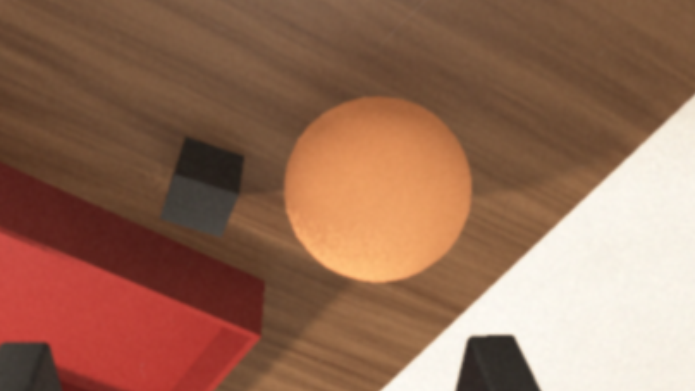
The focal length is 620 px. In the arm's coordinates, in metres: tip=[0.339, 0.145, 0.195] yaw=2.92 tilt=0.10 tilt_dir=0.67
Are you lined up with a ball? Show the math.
Ball: pixel (377, 188)
Going straight down, the gripper lands at: (280, 68)
Error right in the picture: about 0.032 m
Error up in the picture: about -0.011 m
Picture right, in the arm's axes = (cos(yaw), sin(yaw)) = (cos(2.92), sin(2.92)) = (-0.976, 0.220)
Picture up, in the arm's axes = (-sin(yaw), cos(yaw)) = (-0.220, -0.976)
Move = error right * picture right + error up * picture up = 0.032 * (-0.976, 0.220) + (-0.011) * (-0.220, -0.976) = (-0.029, 0.018) m
New position = tip + move = (0.339, 0.145) + (-0.029, 0.018) = (0.310, 0.163) m
Length of the move = sqrt((-0.029)^2 + 0.018^2) = 0.034 m
Lined up (within 0.02 m)? 0.034 >= 0.02, so no
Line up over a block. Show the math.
Block: pixel (203, 186)
Going straight down, the gripper lands at: (280, 68)
Error right in the picture: about -0.028 m
Error up in the picture: about -0.037 m
Picture right, in the arm's axes = (cos(yaw), sin(yaw)) = (cos(2.92), sin(2.92)) = (-0.976, 0.220)
Picture up, in the arm's axes = (-sin(yaw), cos(yaw)) = (-0.220, -0.976)
Move = error right * picture right + error up * picture up = -0.028 * (-0.976, 0.220) + (-0.037) * (-0.220, -0.976) = (0.035, 0.030) m
New position = tip + move = (0.339, 0.145) + (0.035, 0.030) = (0.374, 0.175) m
Length of the move = sqrt(0.035^2 + 0.030^2) = 0.046 m
Lined up already (within 0.02 m)? 0.046 >= 0.02, so no
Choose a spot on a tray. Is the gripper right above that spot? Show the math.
Tray: pixel (2, 288)
Going straight down, the gripper lands at: (280, 68)
Error right in the picture: about -0.136 m
Error up in the picture: about -0.121 m
Picture right, in the arm's axes = (cos(yaw), sin(yaw)) = (cos(2.92), sin(2.92)) = (-0.976, 0.220)
Picture up, in the arm's axes = (-sin(yaw), cos(yaw)) = (-0.220, -0.976)
Move = error right * picture right + error up * picture up = -0.136 * (-0.976, 0.220) + (-0.121) * (-0.220, -0.976) = (0.159, 0.088) m
New position = tip + move = (0.339, 0.145) + (0.159, 0.088) = (0.498, 0.233) m
Length of the move = sqrt(0.159^2 + 0.088^2) = 0.182 m
Lined up (within 0.02 m)? 0.182 >= 0.02, so no
